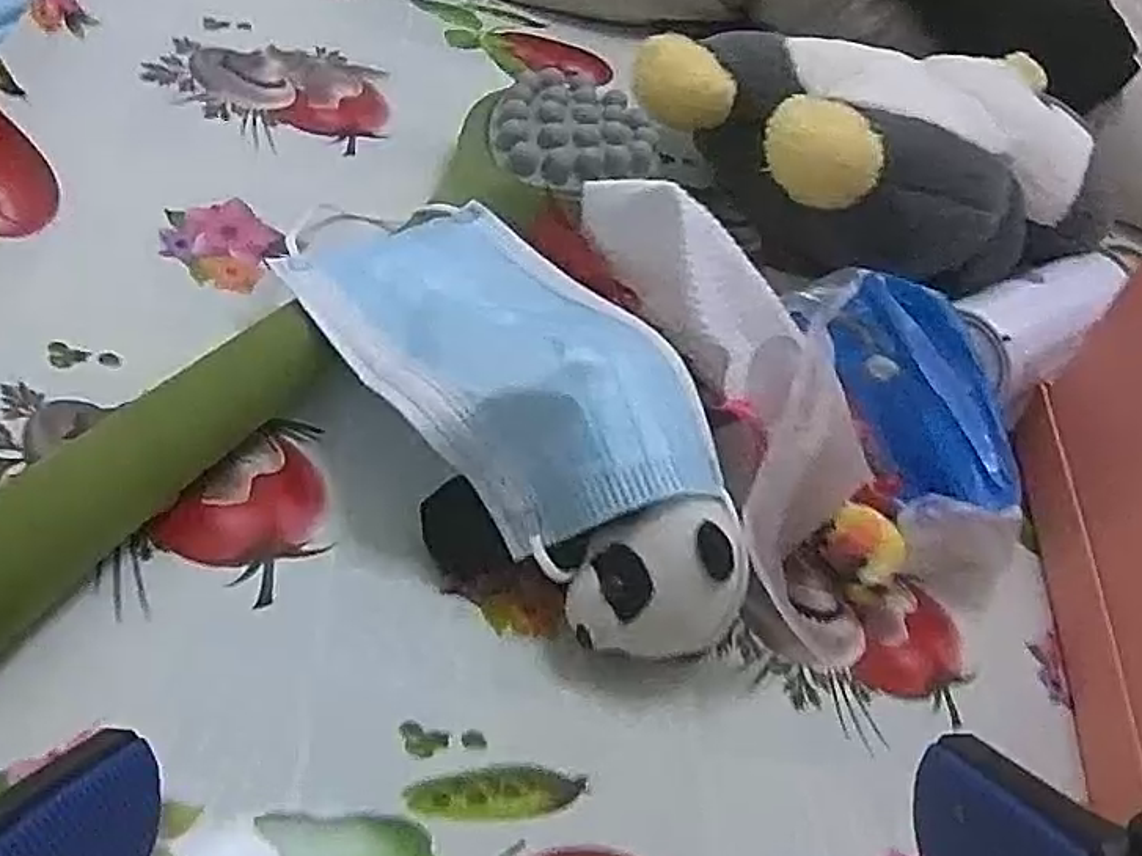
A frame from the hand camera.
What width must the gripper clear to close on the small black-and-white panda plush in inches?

2.1

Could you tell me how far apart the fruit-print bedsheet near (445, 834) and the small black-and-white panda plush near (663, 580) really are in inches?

3.9

